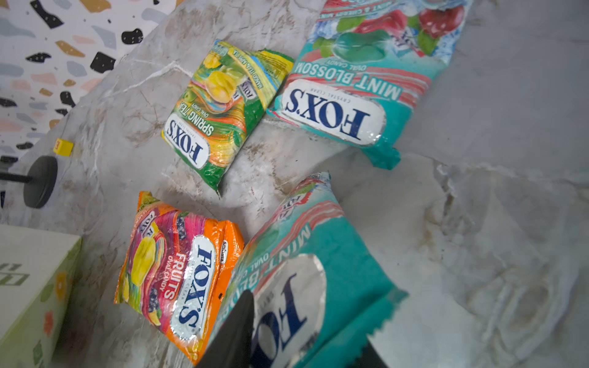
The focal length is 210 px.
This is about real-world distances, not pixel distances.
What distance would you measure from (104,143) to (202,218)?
32.6 centimetres

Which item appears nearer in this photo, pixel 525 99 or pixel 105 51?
pixel 525 99

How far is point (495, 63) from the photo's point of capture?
0.509 feet

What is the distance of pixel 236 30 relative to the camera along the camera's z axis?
287 mm

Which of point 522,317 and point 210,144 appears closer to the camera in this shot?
point 522,317

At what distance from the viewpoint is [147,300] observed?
8.74 inches

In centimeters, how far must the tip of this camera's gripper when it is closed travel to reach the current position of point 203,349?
17.0

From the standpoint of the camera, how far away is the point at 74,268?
1.121ft

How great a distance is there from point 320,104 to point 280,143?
0.221ft

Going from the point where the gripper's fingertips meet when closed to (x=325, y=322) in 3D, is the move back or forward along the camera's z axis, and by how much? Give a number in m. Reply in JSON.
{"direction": "back", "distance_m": 0.036}

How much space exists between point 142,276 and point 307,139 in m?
0.226

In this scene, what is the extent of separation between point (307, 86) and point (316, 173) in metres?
0.073

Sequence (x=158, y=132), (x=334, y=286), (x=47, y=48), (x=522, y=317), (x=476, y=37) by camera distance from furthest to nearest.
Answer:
(x=47, y=48), (x=158, y=132), (x=476, y=37), (x=522, y=317), (x=334, y=286)

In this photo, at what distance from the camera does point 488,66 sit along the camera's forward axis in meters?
0.157

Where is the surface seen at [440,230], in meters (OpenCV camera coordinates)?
(0.111, 0.033, 0.152)

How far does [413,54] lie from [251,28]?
0.215 meters

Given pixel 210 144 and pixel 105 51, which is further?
pixel 105 51

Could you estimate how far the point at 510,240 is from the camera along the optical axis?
5.33 inches

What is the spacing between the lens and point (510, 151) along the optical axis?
0.469 feet

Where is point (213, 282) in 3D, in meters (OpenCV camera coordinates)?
(-0.078, 0.095, 0.210)

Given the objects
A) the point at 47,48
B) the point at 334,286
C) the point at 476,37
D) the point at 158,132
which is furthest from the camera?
the point at 47,48

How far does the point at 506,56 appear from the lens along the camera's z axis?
0.502ft

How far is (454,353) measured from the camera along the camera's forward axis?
137 mm

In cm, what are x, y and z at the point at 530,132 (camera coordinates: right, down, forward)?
(16.4, -3.2, 14.0)

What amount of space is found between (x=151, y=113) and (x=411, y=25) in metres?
0.370

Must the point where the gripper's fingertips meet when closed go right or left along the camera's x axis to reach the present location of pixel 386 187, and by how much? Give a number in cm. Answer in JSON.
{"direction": "right", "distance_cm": 8.1}

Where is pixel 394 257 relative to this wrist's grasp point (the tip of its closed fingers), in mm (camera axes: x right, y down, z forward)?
(83, 4, 67)
